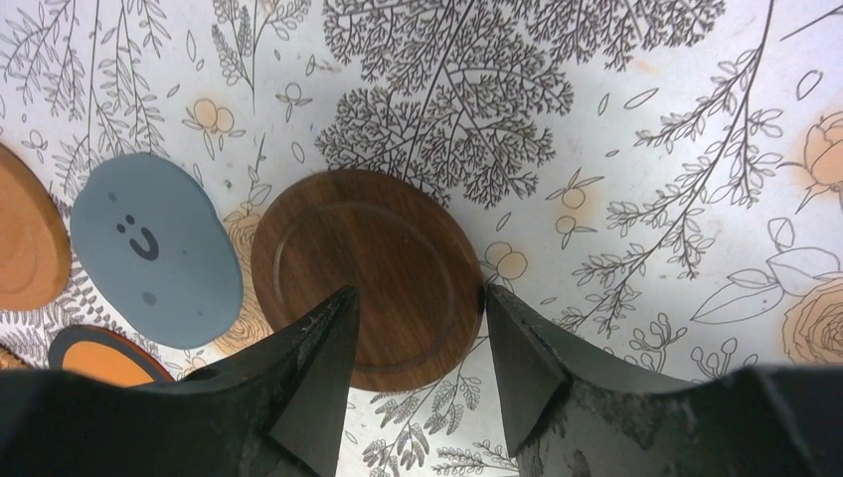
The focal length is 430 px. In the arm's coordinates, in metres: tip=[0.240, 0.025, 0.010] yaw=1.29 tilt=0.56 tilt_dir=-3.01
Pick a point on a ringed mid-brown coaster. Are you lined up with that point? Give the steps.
Ringed mid-brown coaster: at (352, 229)
Spot straight below the gripper: (425, 292)
Error right in the picture ≈ -0.027 m
Error up in the picture ≈ 0.021 m
Picture right, in the arm's axes = (cos(yaw), sin(yaw)) = (cos(1.29), sin(1.29)) = (0.277, 0.961)
Picture up, in the arm's axes = (-sin(yaw), cos(yaw)) = (-0.961, 0.277)
Move = error right * picture right + error up * picture up = -0.027 * (0.277, 0.961) + 0.021 * (-0.961, 0.277) = (-0.028, -0.020) m
Target = tip + move = (0.240, 0.025) + (-0.028, -0.020) = (0.212, 0.005) m
Length of the move = sqrt((-0.028)^2 + (-0.020)^2) = 0.034 m
Lined up (within 0.02 m)? 0.034 >= 0.02, so no
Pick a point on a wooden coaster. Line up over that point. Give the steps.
Wooden coaster: at (33, 234)
Spot straight below the gripper: (425, 292)
Error right in the picture ≈ -0.180 m
Error up in the picture ≈ 0.008 m
Picture right, in the arm's axes = (cos(yaw), sin(yaw)) = (cos(1.29), sin(1.29)) = (0.277, 0.961)
Picture up, in the arm's axes = (-sin(yaw), cos(yaw)) = (-0.961, 0.277)
Move = error right * picture right + error up * picture up = -0.180 * (0.277, 0.961) + 0.008 * (-0.961, 0.277) = (-0.058, -0.171) m
Target = tip + move = (0.240, 0.025) + (-0.058, -0.171) = (0.182, -0.146) m
Length of the move = sqrt((-0.058)^2 + (-0.171)^2) = 0.181 m
Lined up already (within 0.02 m)? 0.181 >= 0.02, so no
